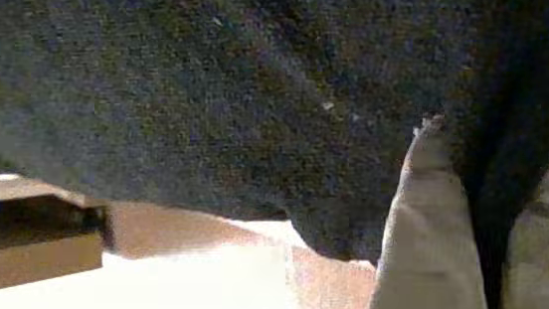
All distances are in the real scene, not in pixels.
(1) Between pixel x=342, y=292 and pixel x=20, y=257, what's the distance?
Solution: It comes to 16.7 inches.
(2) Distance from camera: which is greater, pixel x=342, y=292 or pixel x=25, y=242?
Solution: Pixel x=25, y=242 is deeper.
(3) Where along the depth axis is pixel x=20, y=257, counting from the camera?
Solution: The depth is 30.2 inches.
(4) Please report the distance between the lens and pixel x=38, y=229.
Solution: It's about 30.9 inches away.
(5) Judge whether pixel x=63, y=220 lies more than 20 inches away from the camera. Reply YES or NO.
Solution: YES
